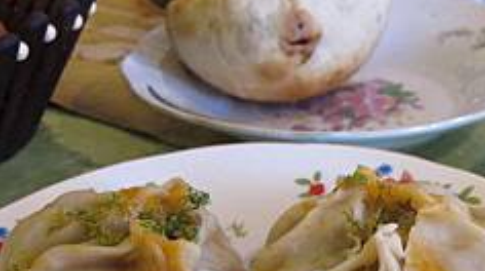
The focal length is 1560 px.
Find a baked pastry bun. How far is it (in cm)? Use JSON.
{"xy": [282, 27], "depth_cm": 60.7}
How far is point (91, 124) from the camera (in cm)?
63.2
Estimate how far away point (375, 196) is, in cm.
50.4
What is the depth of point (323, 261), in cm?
48.8
